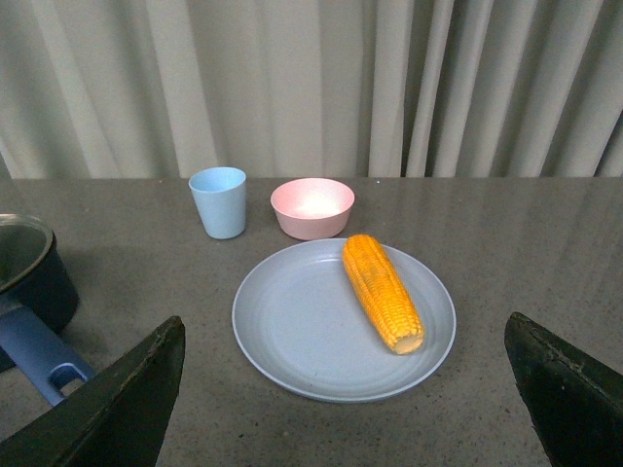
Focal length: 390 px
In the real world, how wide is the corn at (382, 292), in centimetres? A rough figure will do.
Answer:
5 cm
